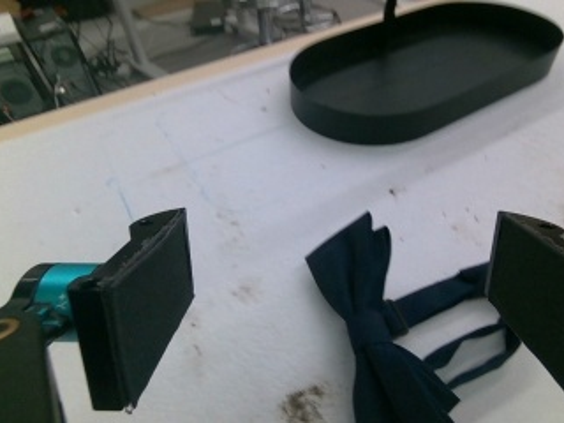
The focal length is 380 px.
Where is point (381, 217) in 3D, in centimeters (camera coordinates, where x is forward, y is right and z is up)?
(25.8, 6.8, -0.4)

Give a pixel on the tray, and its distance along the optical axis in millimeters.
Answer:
[430,71], 390 millimeters

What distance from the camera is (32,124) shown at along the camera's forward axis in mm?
414

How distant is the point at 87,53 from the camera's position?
189.7 cm

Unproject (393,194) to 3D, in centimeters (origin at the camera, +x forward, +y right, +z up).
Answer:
(27.2, 8.1, 1.2)

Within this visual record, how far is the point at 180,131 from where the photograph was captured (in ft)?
1.152

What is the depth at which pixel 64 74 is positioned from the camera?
144.9 centimetres

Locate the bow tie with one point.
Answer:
[369, 325]

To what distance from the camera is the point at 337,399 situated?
18.2 centimetres

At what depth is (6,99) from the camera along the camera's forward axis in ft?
4.078

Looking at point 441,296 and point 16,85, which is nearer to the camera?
point 441,296

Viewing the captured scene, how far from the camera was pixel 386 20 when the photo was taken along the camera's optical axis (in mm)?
396

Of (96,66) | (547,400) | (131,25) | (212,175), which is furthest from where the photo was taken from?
(96,66)

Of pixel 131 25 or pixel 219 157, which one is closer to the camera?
pixel 219 157

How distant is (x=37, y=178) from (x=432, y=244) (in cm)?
30.9

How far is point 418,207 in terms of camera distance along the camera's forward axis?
262 mm

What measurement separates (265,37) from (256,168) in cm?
138.8

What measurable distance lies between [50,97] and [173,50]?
807mm

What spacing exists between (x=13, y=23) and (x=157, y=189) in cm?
145.5
